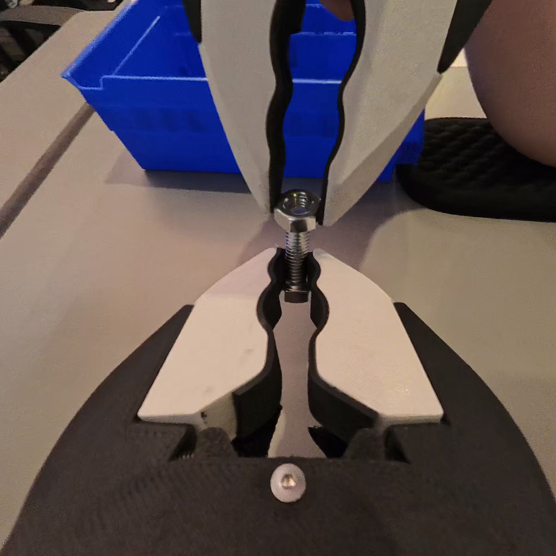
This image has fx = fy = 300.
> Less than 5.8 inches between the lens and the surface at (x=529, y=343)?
no
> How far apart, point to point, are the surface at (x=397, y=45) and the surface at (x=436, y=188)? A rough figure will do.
Going straight from the surface at (x=397, y=45) to the surface at (x=436, y=188) covers 9 inches.
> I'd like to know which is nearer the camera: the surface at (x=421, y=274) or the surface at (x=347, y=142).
Measured from the camera, the closer of the surface at (x=421, y=274) and the surface at (x=347, y=142) is the surface at (x=347, y=142).
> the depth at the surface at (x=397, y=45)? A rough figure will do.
The distance from the camera to the surface at (x=397, y=45) comes out to 3 inches.
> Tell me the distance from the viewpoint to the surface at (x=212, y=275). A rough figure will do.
The distance between the lens and the surface at (x=212, y=275) is 10 inches.
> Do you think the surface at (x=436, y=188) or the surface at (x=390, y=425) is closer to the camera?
Of the surface at (x=390, y=425) and the surface at (x=436, y=188), the one nearer the lens is the surface at (x=390, y=425).
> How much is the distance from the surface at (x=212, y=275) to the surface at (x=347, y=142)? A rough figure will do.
In the real scene, the surface at (x=212, y=275) and the surface at (x=347, y=142) are separated by 8 inches, point to point.
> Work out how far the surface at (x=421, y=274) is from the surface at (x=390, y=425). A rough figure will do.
The real-world distance between the surface at (x=421, y=274) and the surface at (x=390, y=425) is approximately 8 inches.
